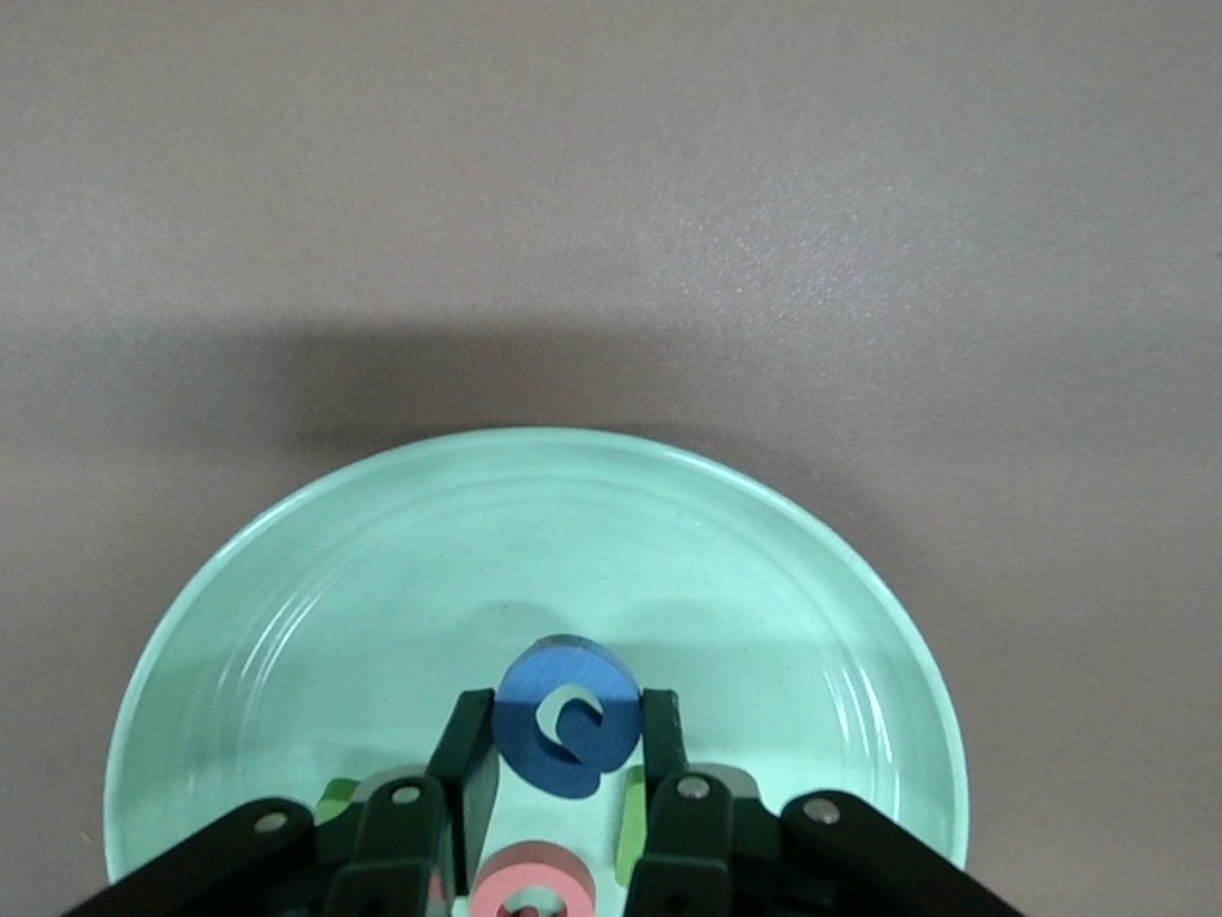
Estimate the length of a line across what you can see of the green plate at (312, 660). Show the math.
Actual span ≈ 16.9 cm
Edges: (144, 656), (923, 643)
Span in pixels = √((923 − 144)² + (656 − 643)²) = 779 px
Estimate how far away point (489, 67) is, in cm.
16.4
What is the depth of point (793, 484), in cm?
18.1
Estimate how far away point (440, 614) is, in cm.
18.0
